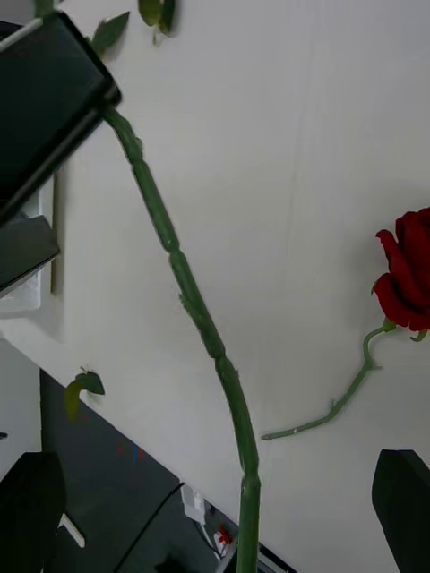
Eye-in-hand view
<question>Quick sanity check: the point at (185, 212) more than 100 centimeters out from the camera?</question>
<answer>nope</answer>
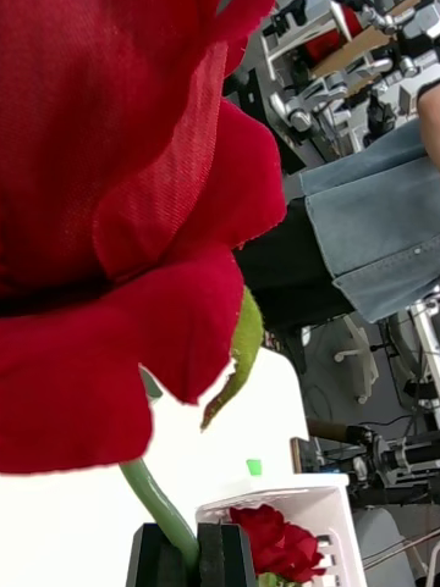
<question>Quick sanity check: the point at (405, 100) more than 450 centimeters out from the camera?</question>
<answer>nope</answer>
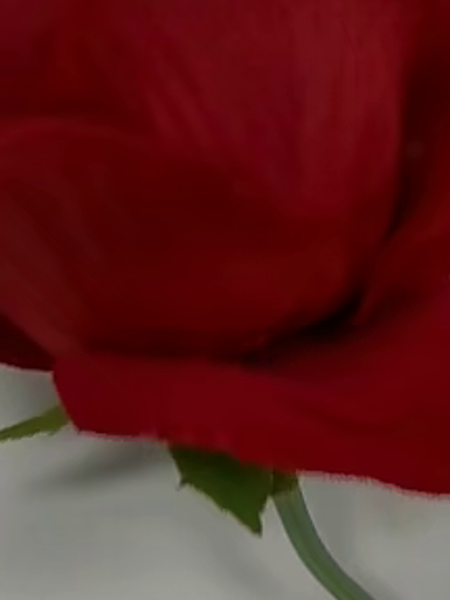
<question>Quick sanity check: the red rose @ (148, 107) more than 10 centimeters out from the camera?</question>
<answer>nope</answer>
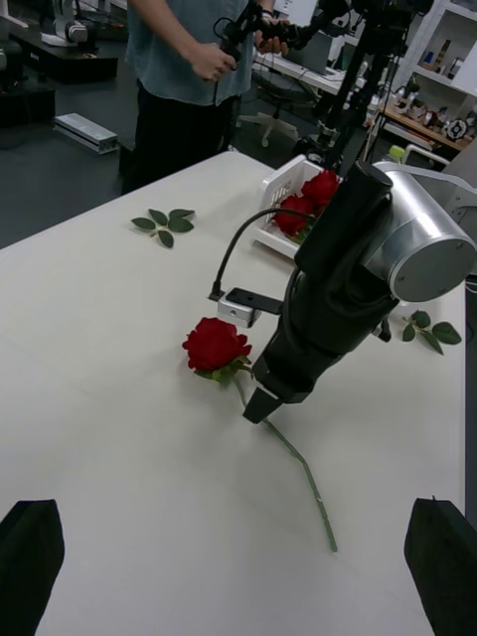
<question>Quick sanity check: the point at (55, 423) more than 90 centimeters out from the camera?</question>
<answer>nope</answer>
